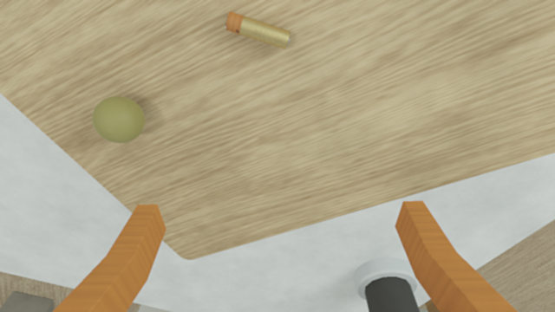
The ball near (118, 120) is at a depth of 10.0 inches.
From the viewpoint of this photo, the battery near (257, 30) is 9.1 inches away.
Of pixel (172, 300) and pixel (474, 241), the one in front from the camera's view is pixel (474, 241).
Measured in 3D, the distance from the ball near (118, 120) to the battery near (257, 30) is 5.5 inches.
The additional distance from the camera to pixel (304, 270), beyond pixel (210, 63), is 7.5 inches.
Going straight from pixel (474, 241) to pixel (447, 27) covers 11.9 inches.
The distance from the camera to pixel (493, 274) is 60.0 inches.
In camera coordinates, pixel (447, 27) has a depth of 9.5 inches.
